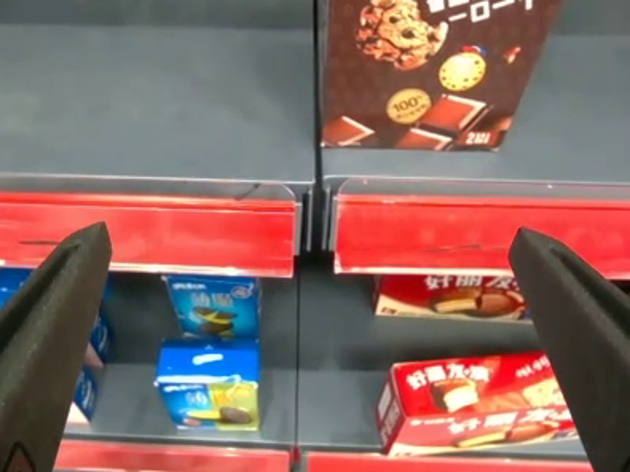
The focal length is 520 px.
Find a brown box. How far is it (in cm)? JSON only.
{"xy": [436, 34], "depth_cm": 21.7}
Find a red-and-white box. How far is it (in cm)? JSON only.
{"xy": [458, 402], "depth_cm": 51.9}
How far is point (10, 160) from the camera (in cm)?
26.9
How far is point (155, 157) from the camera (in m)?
0.270
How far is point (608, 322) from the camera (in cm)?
9.2
